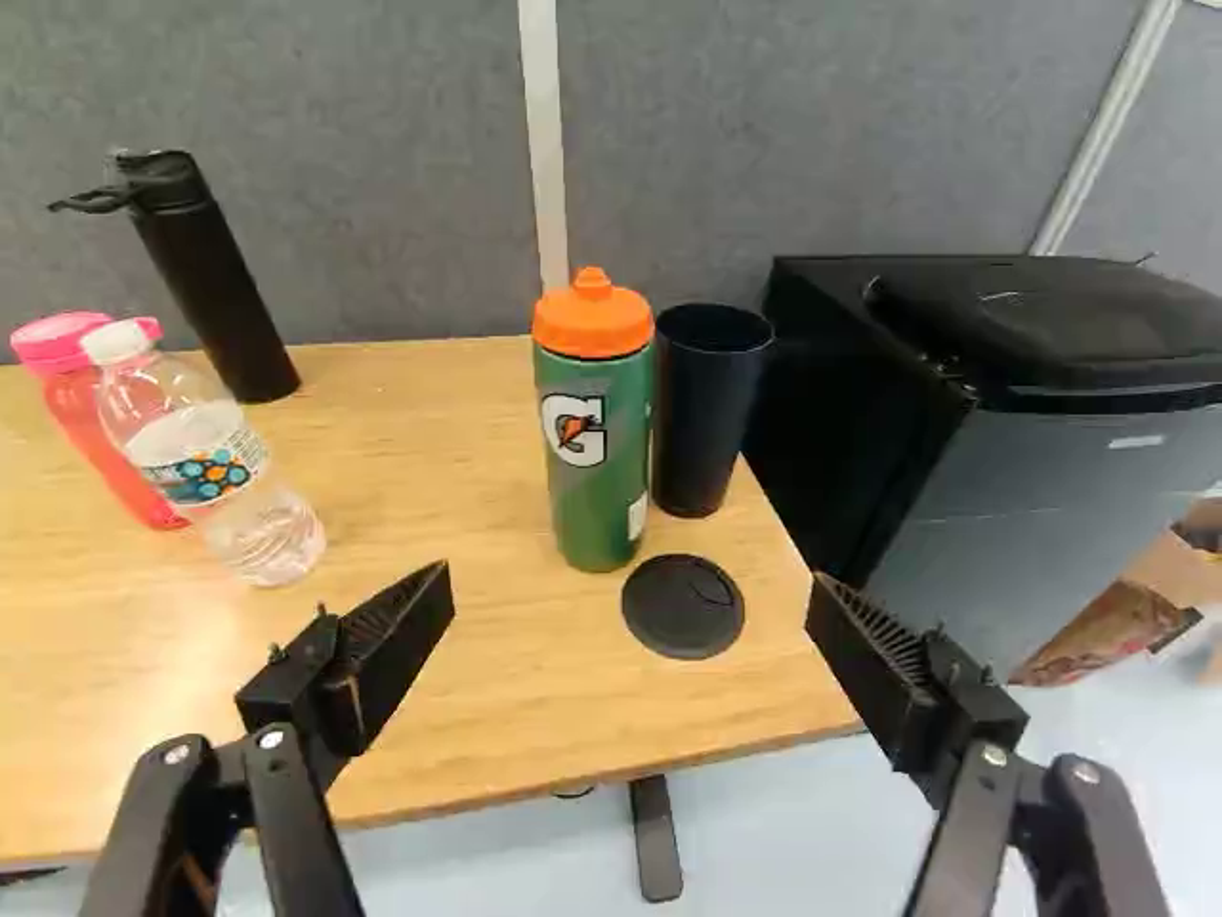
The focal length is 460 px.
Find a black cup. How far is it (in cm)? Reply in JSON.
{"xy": [705, 409], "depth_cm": 32.3}
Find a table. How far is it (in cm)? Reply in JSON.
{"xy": [480, 709], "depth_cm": 27.8}
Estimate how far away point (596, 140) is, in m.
0.57
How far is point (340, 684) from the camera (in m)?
0.12
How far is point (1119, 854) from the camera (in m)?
0.08
